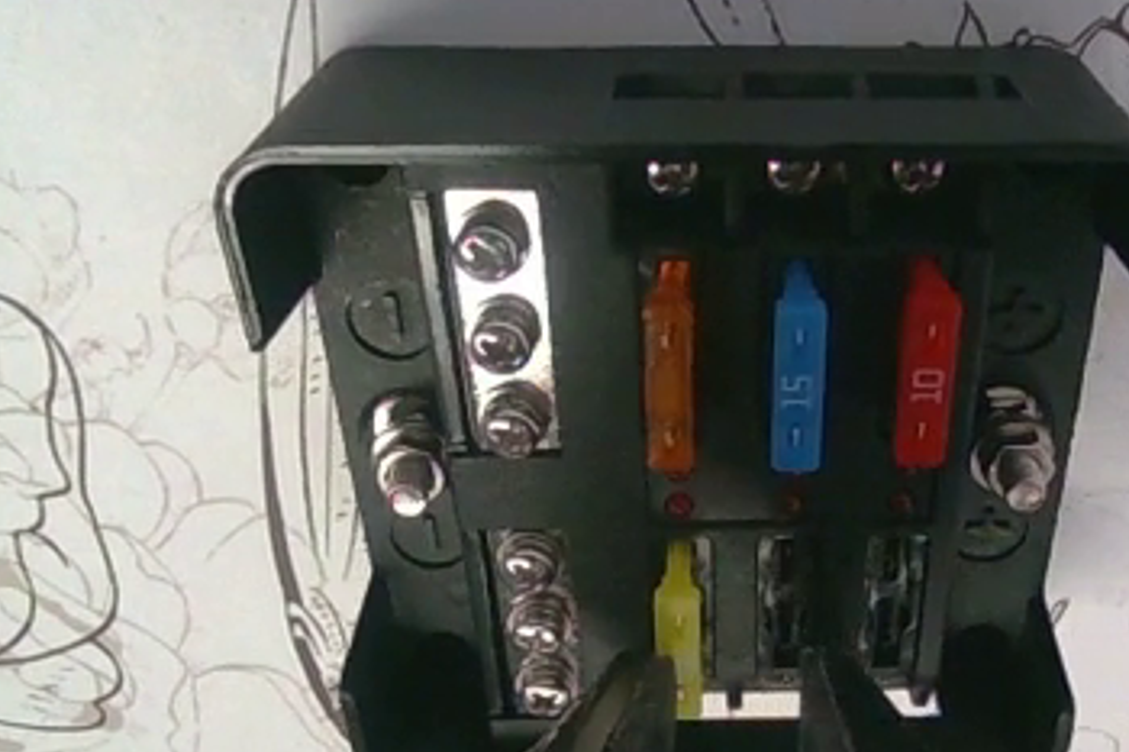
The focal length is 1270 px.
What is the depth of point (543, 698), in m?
0.158
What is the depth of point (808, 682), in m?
0.143
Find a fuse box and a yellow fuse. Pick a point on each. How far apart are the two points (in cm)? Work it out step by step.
Fuse box: pixel (711, 388), depth ~ 13.4 cm
Yellow fuse: pixel (682, 608), depth ~ 14.6 cm
Gap in the image plane ~ 2.4 cm
Depth gap = 14.6 - 13.4 = 1.2 cm
Total distance = sqrt(gap in the image plane**2 + depth gap**2) = sqrt(2.4**2 + 1.2**2) = 2.7 cm
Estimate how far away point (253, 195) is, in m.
0.115
